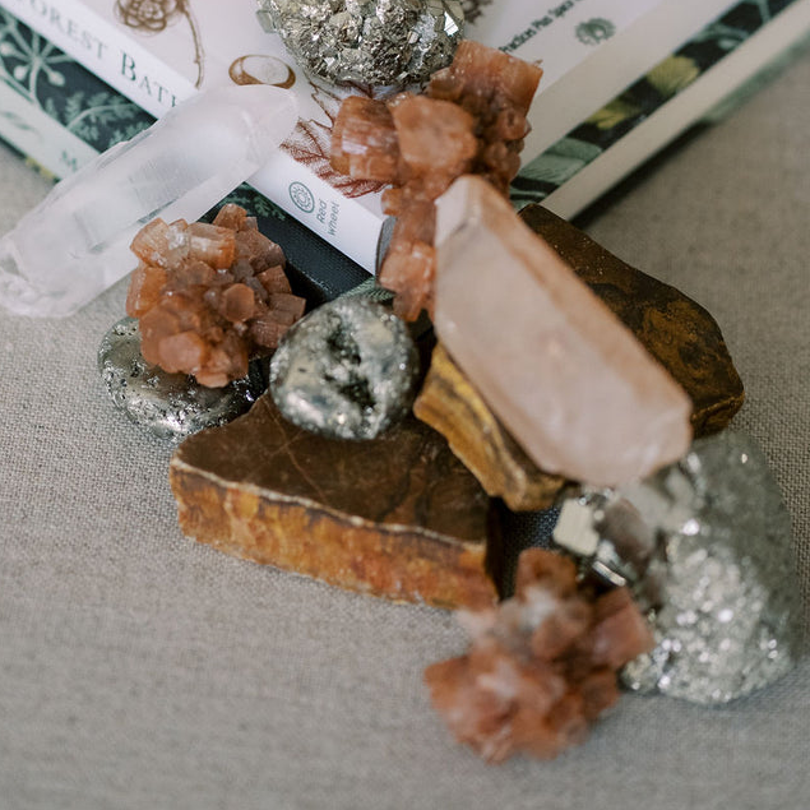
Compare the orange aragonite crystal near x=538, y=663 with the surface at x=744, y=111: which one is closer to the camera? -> The nearer one is the orange aragonite crystal near x=538, y=663.
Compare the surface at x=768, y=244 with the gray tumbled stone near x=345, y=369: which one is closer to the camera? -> The nearer one is the gray tumbled stone near x=345, y=369.
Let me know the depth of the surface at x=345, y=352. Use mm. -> It's roughly 384 millimetres from the lens.
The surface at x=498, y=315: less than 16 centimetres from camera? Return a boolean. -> false
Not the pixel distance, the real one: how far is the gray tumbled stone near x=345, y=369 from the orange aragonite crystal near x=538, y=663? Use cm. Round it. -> Somewhere around 6 centimetres.
